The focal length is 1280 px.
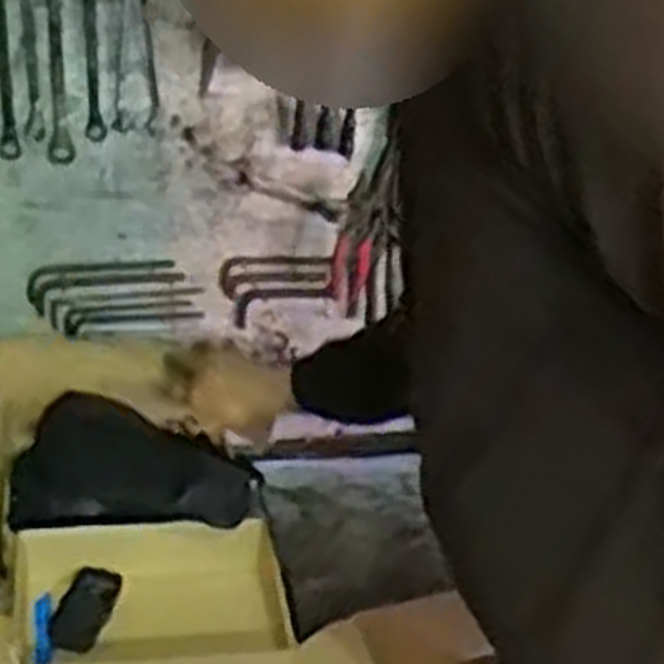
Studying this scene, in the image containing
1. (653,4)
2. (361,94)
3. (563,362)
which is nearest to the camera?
(653,4)

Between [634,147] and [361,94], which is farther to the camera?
[361,94]

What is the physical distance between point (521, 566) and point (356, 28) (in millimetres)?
346

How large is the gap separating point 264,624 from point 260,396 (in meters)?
0.25

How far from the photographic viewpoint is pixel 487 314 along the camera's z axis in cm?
69.7

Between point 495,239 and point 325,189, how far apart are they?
829 millimetres

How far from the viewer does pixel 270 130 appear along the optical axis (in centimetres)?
144.0

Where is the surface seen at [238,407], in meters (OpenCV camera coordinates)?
(-0.092, 0.074, 1.244)

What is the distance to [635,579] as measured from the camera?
719 millimetres

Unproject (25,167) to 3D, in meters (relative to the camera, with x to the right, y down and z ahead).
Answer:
(-0.339, -0.182, 1.410)

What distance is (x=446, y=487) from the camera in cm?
79.3

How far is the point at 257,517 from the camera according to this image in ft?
4.47

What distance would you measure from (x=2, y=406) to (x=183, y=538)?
1.022 ft

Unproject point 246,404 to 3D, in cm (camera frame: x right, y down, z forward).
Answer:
(-8.4, 7.2, 125.7)

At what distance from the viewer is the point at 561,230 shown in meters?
0.63

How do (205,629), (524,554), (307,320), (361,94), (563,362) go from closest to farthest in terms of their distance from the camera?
(563,362) → (524,554) → (361,94) → (205,629) → (307,320)

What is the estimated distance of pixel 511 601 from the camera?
2.565 ft

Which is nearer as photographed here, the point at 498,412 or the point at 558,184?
the point at 558,184

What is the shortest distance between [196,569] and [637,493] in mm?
731

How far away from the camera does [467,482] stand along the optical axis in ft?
2.52

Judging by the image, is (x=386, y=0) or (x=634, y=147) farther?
(x=386, y=0)

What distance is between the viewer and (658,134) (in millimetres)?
570

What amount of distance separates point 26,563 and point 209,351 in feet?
0.97
